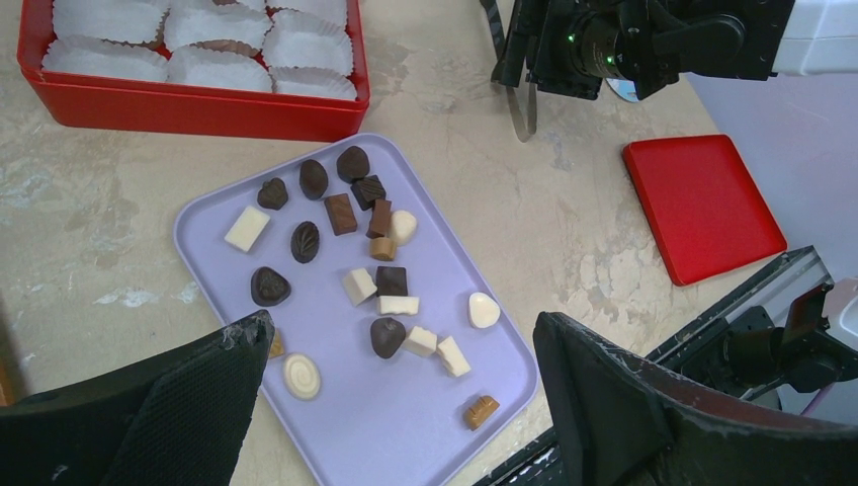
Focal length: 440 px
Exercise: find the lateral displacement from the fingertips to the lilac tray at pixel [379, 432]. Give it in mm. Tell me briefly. My estimate is 38 mm to the left.
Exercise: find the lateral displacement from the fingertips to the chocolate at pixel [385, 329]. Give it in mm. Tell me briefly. My estimate is 34 mm to the left.
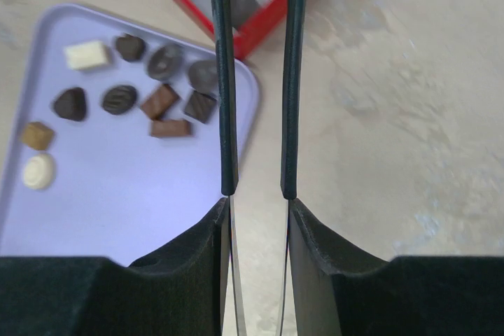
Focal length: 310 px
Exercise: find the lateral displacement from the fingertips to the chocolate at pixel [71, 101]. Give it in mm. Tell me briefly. My estimate is 183 mm to the left.
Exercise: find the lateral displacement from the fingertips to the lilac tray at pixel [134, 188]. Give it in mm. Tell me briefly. My estimate is 131 mm to the left.
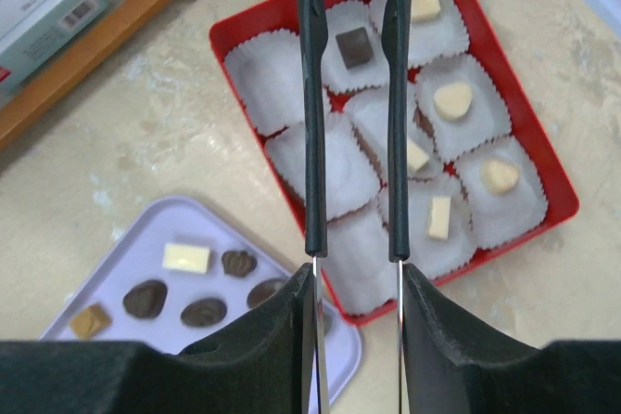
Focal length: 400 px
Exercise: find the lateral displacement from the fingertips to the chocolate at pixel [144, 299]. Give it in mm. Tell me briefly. My estimate is 176 mm to the left.
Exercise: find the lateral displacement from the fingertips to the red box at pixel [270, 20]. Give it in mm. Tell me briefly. My estimate is 73 mm to the left.
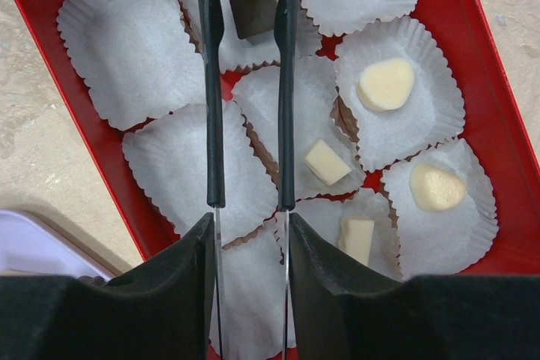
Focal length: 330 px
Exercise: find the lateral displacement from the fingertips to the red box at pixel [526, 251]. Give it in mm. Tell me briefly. My estimate is 160 mm to the right.
